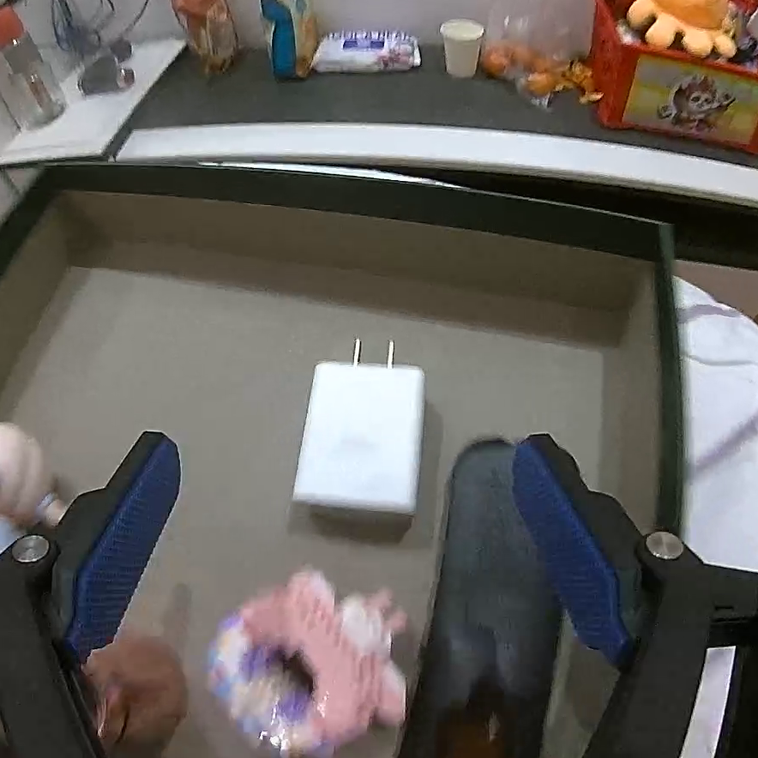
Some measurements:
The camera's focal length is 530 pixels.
[INFO] range to the white charger at <364, 415>: 7 inches
